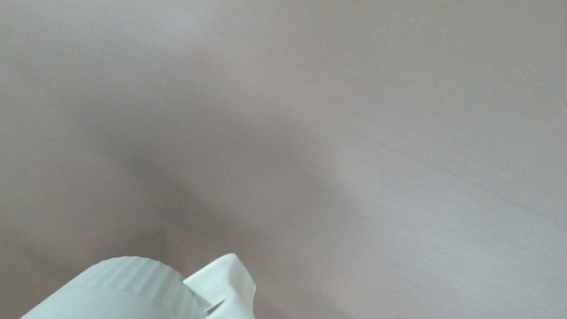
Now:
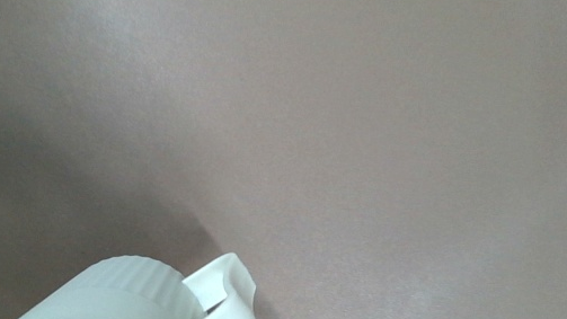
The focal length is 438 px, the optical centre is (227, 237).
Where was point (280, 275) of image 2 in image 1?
[67, 85]
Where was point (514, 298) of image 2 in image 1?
[247, 52]
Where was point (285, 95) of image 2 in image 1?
out of view
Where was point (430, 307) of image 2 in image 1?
[181, 78]
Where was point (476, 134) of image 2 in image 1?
out of view
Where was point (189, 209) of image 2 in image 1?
out of view
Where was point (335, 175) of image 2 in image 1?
out of view
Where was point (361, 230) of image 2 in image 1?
[115, 31]
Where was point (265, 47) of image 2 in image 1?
out of view
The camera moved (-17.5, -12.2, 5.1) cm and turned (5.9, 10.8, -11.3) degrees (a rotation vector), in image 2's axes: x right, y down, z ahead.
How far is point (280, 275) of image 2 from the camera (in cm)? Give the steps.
Same point in image 1: (67, 85)
Lens distortion: small
Without the rotation = (67, 85) rotated by (-5.9, -10.8, 11.3) degrees = (5, 86)
Shift in x = 5 − 280 = -275 px
Pixels from centre = 5 − 227 = -222 px
Depth = (focal length × move right − pixels from centre × move ahead) ÷ shift = (438 × (-17.5) − (-222) × 5.1) ÷ (-275) = (-7665 − (-1132.2)) ÷ (-275) = -6532.8 ÷ (-275) = 23.8 cm
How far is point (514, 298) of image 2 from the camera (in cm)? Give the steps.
Same point in image 1: (247, 52)
Lens distortion: small
Without the rotation = (247, 52) rotated by (-5.9, -10.8, 11.3) degrees = (196, 102)
Shift in x = 196 − 514 = -318 px
Pixels from centre = 196 − 227 = -31 px
Depth = (focal length × move right − pixels from centre × move ahead) ÷ shift = (438 × (-17.5) − (-31) × 5.1) ÷ (-318) = (-7665 − (-158.1)) ÷ (-318) = -7506.9 ÷ (-318) = 23.6 cm
